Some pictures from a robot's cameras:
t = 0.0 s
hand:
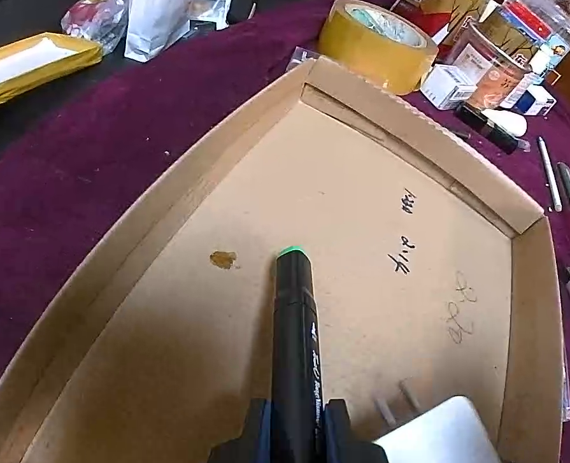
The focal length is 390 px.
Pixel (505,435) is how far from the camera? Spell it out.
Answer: Sixteen centimetres.
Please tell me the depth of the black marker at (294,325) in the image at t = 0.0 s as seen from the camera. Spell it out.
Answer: Fourteen centimetres.
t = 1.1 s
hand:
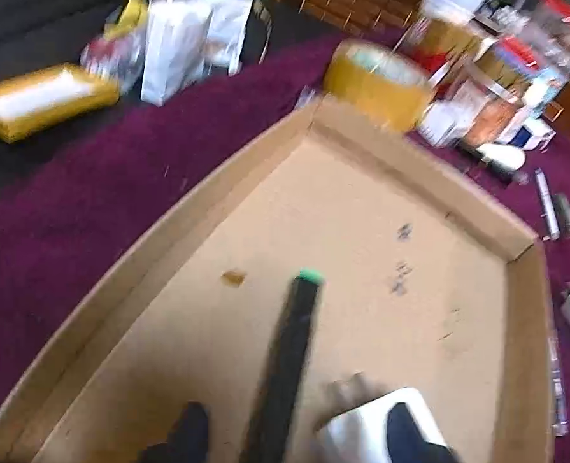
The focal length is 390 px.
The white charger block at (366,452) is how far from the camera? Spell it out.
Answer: Twelve centimetres.
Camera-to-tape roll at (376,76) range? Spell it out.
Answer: Thirty-three centimetres.
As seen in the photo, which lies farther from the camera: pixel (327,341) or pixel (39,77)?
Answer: Pixel (39,77).
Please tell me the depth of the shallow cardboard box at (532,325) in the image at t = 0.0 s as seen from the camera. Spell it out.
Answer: Twenty centimetres.
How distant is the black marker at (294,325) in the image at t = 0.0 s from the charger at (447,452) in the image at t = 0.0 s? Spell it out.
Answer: Seven centimetres.
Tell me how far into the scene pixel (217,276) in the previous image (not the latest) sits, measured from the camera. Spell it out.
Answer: Seventeen centimetres.
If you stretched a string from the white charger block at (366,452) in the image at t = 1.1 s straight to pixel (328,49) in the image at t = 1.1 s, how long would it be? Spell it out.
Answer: Forty-six centimetres.
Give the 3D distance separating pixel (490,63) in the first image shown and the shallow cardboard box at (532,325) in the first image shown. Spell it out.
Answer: Twenty-eight centimetres.
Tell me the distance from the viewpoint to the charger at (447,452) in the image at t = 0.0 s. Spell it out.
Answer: Eleven centimetres.
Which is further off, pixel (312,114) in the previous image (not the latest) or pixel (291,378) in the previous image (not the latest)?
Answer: Pixel (312,114) in the previous image (not the latest).
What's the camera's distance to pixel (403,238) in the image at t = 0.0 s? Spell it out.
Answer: Twenty-two centimetres.
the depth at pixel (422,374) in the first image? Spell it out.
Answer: Seventeen centimetres.
